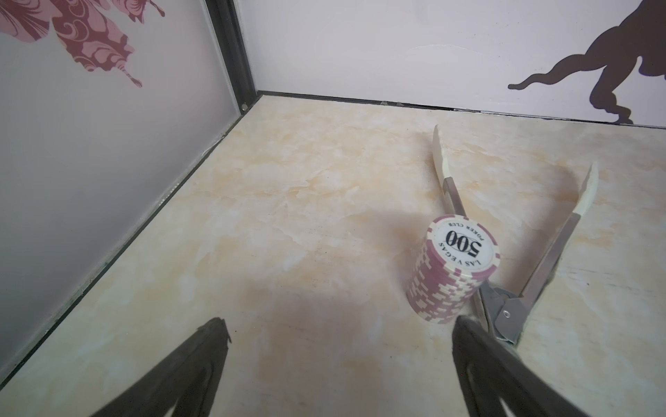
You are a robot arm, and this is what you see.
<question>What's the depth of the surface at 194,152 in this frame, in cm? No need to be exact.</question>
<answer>I'd say 36 cm.</answer>
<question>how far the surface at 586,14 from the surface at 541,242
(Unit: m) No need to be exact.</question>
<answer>About 0.32 m apart.</answer>
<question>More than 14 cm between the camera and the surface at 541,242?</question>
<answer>Yes.</answer>
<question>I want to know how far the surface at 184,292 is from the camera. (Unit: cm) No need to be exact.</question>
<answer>Its depth is about 19 cm.</answer>
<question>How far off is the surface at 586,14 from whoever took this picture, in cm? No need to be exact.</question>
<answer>Close to 31 cm.</answer>
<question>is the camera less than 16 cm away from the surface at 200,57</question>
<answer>No.</answer>
